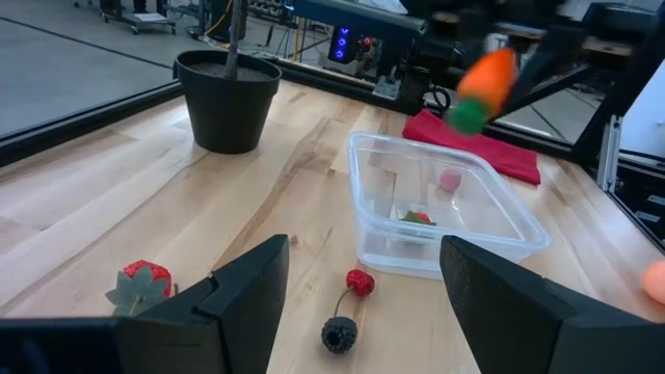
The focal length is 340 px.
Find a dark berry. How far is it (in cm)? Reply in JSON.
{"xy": [338, 332], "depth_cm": 22.7}
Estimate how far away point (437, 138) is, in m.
0.61
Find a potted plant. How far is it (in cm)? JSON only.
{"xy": [230, 99], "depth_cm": 36.7}
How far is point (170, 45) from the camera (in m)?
2.88
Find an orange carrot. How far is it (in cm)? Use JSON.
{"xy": [485, 83], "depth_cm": 26.1}
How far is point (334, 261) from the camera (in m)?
0.30
